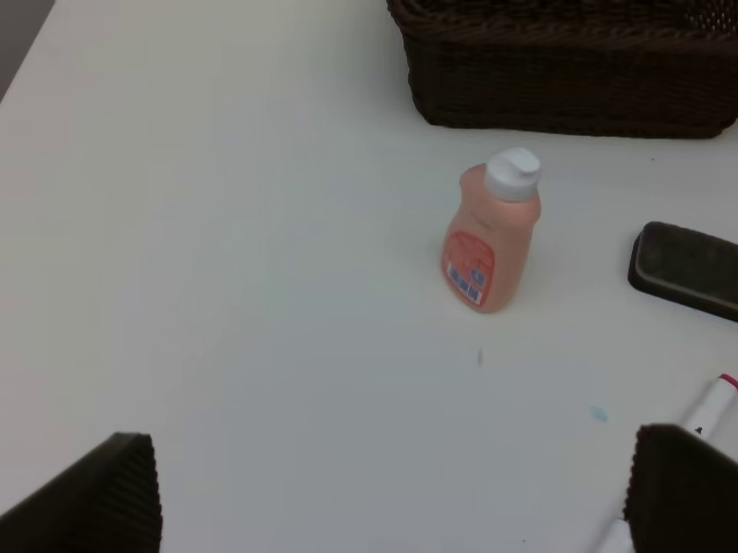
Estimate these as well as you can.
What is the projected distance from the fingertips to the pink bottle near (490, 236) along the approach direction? 0.244 meters
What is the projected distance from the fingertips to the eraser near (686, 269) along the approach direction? 0.301 meters
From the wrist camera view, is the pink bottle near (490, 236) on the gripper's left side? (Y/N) N
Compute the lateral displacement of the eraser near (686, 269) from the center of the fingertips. 0.191 meters to the right
